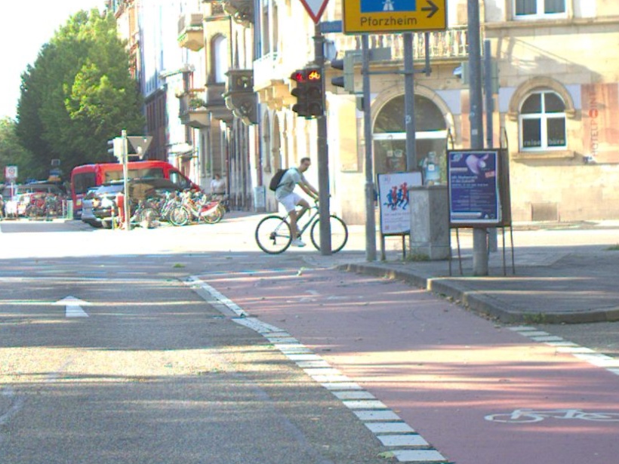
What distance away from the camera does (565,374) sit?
18.4 meters

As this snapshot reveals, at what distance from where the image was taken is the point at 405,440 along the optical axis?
14.2 meters

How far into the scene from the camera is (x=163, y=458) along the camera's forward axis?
1344 centimetres

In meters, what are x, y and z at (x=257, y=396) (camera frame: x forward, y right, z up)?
(17.03, -0.34, -1.07)

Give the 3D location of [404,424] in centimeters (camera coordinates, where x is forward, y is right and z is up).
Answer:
(1505, 55, -111)

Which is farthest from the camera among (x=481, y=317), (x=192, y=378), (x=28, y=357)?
(x=481, y=317)

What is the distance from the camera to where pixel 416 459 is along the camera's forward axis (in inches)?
530

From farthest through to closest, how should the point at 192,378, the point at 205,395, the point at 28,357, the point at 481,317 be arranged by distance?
the point at 481,317 → the point at 28,357 → the point at 192,378 → the point at 205,395

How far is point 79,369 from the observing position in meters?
19.5

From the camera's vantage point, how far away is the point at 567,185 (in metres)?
73.7

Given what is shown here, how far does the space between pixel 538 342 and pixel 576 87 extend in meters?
52.6

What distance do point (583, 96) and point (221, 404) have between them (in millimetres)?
63210

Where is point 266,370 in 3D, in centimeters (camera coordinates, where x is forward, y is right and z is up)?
(1905, -31, -102)

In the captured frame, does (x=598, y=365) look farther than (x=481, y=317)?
No

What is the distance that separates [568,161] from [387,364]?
54610mm

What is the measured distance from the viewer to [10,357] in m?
20.8

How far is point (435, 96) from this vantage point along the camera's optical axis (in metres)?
75.1

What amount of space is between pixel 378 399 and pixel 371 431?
1971 millimetres

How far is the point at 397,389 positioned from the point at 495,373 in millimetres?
1344

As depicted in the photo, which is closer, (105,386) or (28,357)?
(105,386)

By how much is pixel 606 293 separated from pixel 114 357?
7481 millimetres

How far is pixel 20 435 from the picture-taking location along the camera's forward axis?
14.7 metres
